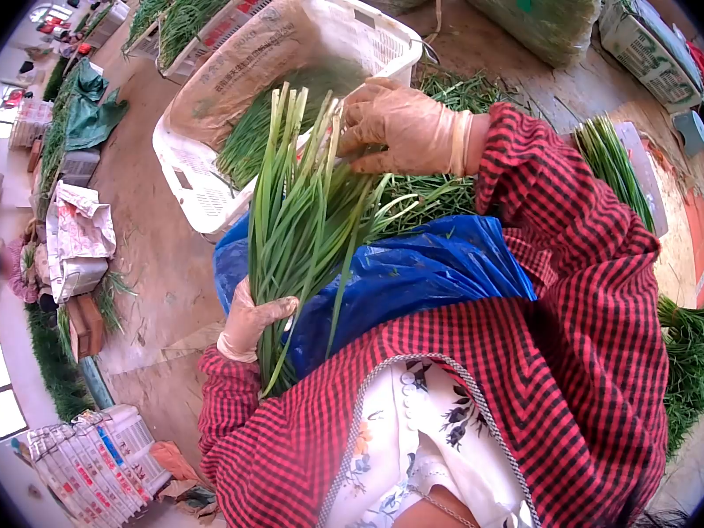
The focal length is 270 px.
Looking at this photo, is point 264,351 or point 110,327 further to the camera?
point 110,327

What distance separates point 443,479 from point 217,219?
2.126ft

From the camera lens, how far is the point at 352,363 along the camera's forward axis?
254mm

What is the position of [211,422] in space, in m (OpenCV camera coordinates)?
(-0.201, 0.224, 0.296)

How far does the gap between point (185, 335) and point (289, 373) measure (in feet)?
2.95

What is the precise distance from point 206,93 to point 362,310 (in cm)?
77.6

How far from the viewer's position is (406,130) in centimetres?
19.8

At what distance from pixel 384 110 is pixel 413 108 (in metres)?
0.03

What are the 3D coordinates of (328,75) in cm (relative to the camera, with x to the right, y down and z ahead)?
(-8.4, -64.4, 75.4)

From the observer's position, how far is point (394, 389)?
0.23m

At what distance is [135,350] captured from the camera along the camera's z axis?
3.820 feet

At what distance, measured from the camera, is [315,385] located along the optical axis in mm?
271

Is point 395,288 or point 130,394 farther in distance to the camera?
point 130,394

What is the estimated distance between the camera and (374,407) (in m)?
0.23

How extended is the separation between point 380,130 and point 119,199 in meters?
1.68

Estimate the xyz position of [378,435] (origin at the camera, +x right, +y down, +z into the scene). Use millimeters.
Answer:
(22, 151, 202)

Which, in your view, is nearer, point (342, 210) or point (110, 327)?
point (342, 210)

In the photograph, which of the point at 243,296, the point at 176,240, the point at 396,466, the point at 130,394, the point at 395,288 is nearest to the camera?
the point at 396,466

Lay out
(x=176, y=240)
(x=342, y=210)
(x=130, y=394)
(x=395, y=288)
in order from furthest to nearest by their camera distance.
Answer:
(x=130, y=394), (x=176, y=240), (x=395, y=288), (x=342, y=210)

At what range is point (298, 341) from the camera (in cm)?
42.1

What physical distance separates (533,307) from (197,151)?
0.98m

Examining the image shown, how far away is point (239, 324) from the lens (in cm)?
29.7

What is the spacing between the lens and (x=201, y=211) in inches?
22.87
